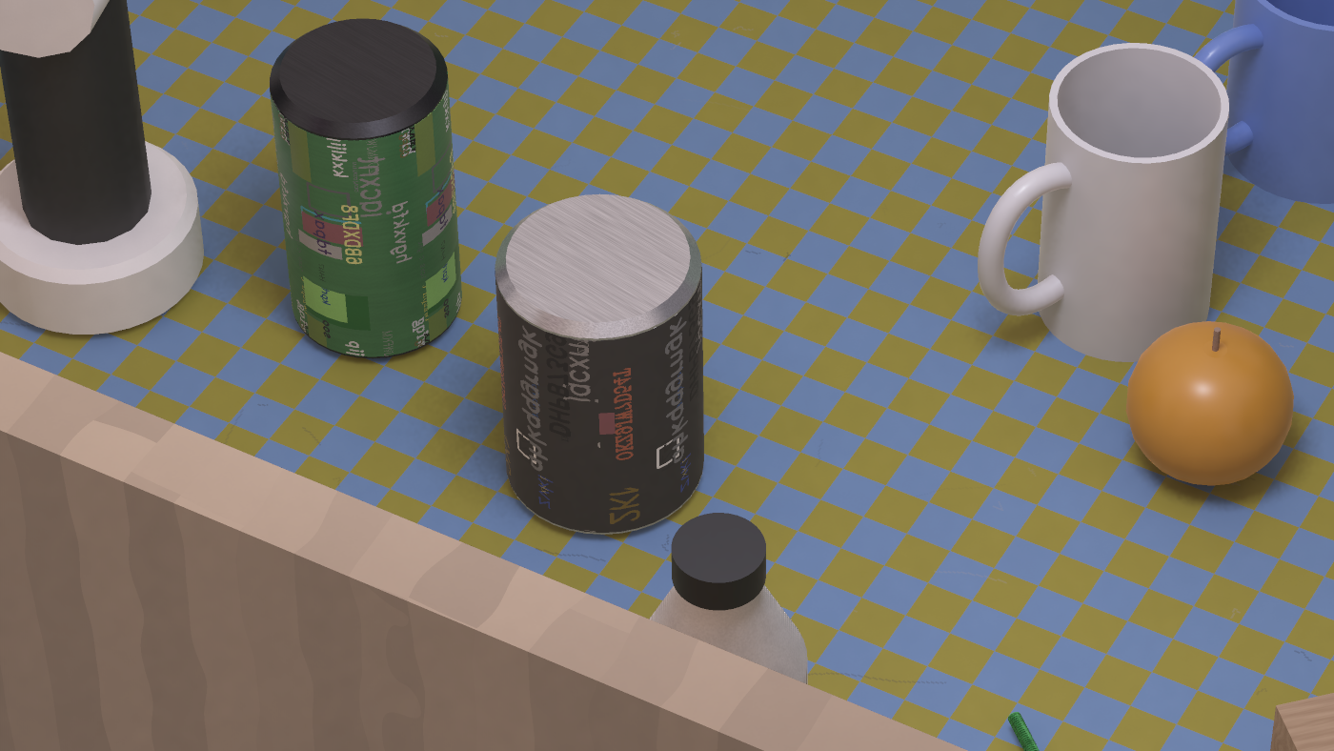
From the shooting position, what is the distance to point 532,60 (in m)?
1.850

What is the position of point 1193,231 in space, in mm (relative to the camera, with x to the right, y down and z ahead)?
(197, -54, 1685)

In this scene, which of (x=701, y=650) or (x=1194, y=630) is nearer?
(x=701, y=650)

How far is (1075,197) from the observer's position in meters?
1.676

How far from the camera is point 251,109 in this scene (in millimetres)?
1832

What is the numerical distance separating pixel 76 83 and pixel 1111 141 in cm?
39.4

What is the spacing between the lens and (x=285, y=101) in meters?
1.655

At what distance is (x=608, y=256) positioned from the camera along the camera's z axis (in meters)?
1.610

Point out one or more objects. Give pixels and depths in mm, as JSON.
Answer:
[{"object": "can", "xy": [601, 362], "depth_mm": 1596}]

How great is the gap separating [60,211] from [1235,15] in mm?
462

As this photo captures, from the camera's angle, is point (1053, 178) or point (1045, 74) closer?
point (1053, 178)

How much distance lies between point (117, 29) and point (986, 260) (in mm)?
333

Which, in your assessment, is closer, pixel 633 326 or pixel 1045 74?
pixel 633 326

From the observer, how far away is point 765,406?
1.710 metres

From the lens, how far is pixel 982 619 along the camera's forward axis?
5.358ft

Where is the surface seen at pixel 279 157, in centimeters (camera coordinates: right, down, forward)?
(-14.4, -8.1, 167.9)

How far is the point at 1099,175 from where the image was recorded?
1.660 m

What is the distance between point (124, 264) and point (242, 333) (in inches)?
2.16
